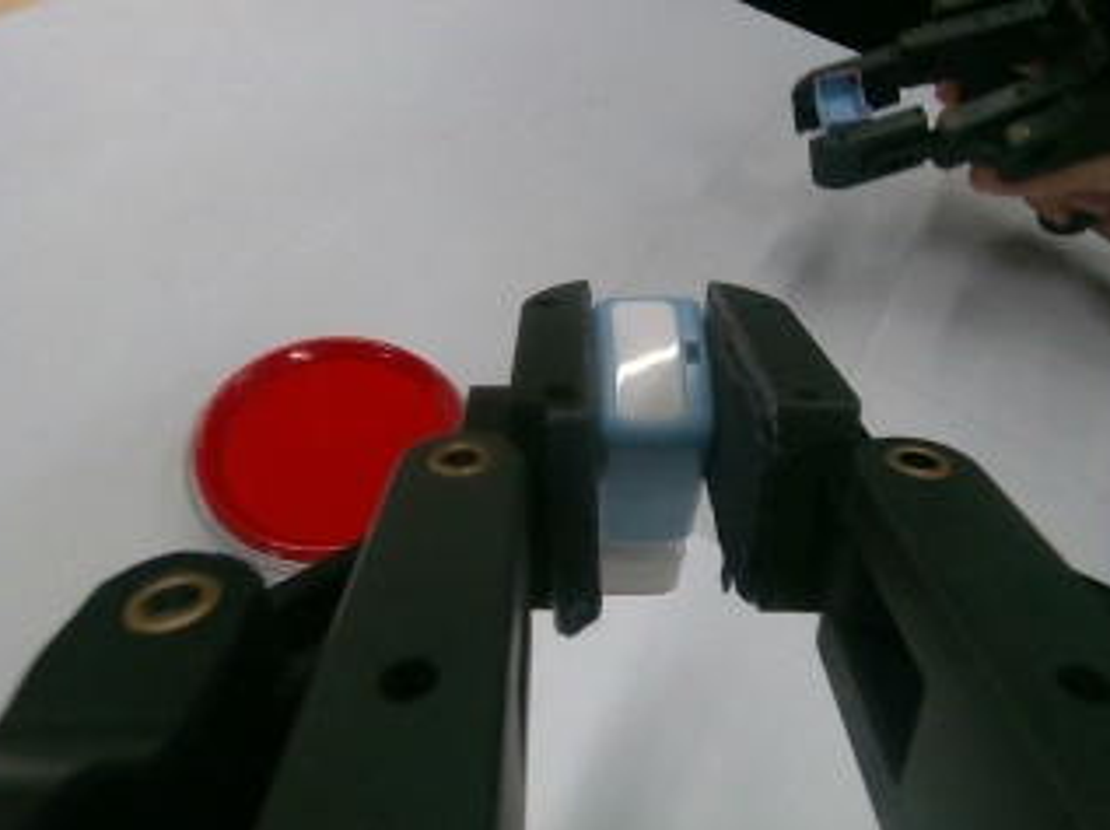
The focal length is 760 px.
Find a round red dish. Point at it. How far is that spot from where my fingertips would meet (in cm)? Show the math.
Where the fingertips would meet: at (629, 387), depth ≈ 10.8 cm
Round red dish: at (323, 411), depth ≈ 22.3 cm
Ahead = object depth - fingertip depth = 22.3 - 10.8 = 11.5 cm
Right of the fingertips ≈ -8.4 cm
Down from the fingertips ≈ 0.2 cm
Distance = √(ahead² + right² + down²) = √(11.5² + (-8.4)² + 0.2²) = 14.2 cm
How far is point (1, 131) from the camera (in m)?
0.284
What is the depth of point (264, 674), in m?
0.063
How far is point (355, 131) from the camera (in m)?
0.323
